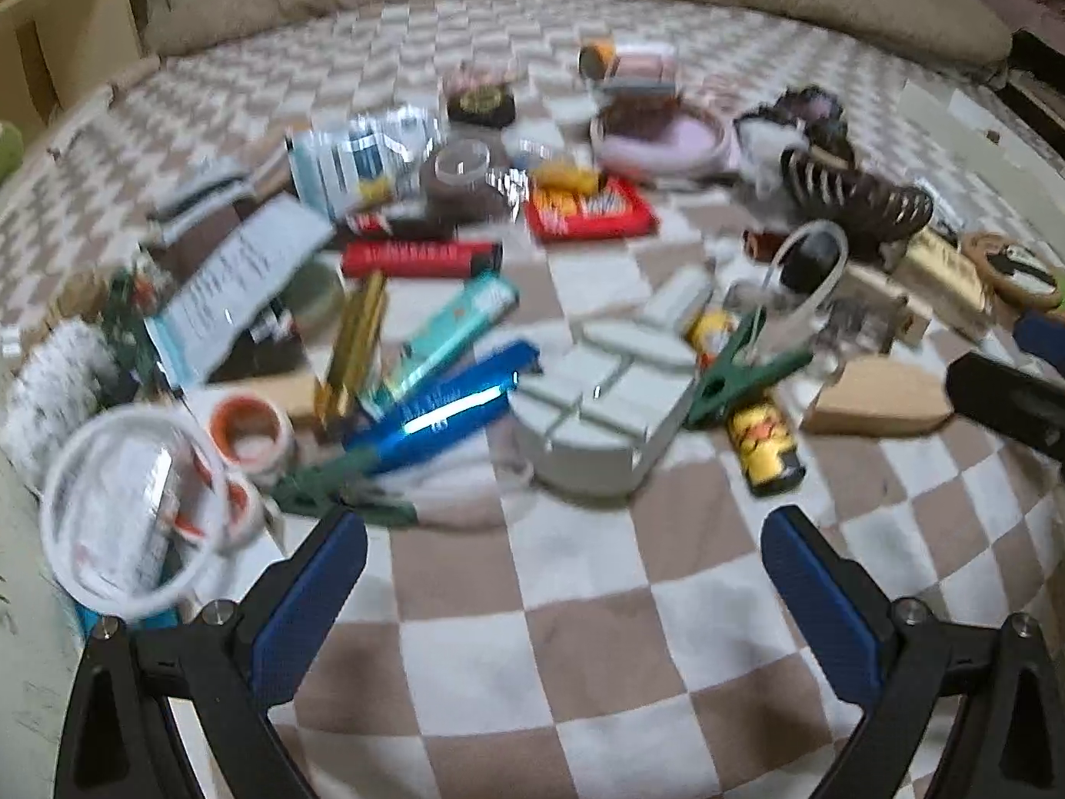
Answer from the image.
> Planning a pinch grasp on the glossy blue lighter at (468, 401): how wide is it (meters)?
0.022
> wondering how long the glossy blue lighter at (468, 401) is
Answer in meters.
0.070
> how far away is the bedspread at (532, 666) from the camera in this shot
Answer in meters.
0.119
